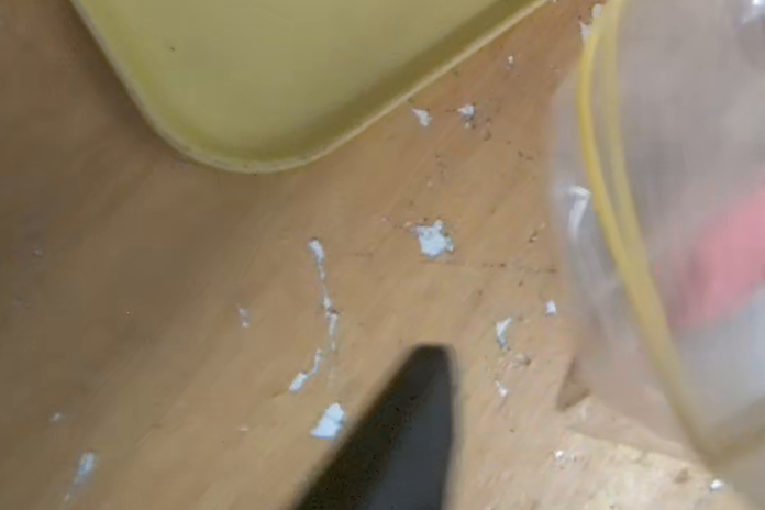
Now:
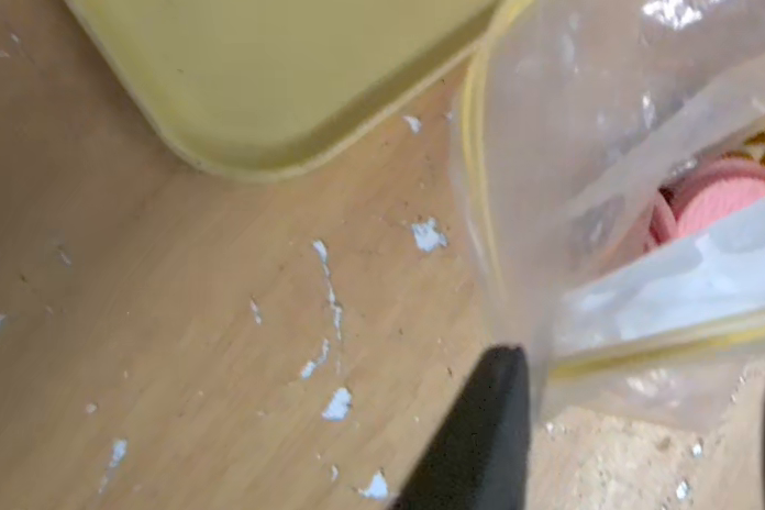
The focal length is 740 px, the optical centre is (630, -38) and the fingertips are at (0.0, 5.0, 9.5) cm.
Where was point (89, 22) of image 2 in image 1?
out of view
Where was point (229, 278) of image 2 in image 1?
[215, 278]
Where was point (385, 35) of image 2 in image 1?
[395, 21]
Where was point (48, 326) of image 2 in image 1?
[14, 324]
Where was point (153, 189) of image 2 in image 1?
[136, 177]
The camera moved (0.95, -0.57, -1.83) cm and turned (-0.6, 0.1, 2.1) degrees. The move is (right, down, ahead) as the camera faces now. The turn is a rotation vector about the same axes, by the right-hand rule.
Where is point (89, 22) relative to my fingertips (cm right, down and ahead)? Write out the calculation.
Match in image 1: out of view, so can't triangulate
Depth by eye ≈ 21.3 cm
Right of the camera ≈ -15.7 cm
Down from the camera ≈ 1.6 cm
Offset = (right, down, depth) − fingertips = (-15.7, 1.6, 21.3) − (0.0, 5.0, 9.5) = (-15.7, -3.4, 11.8) cm
Between the fingers? no
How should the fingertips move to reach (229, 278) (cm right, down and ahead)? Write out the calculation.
Match in image 1: (215, 278)
Lens distortion: small
Without the rotation = (215, 278) rotated by (0.6, -0.1, -2.1) degrees = (227, 284)
Disparity in y = 284 − 278 = 6 px, too small to triangulate
Depth by eye ≈ 21.7 cm
Right of the camera ≈ -11.8 cm
Down from the camera ≈ 8.7 cm
Offset = (right, down, depth) − fingertips = (-11.8, 8.7, 21.7) − (0.0, 5.0, 9.5) = (-11.8, 3.7, 12.2) cm
Between the fingers? no
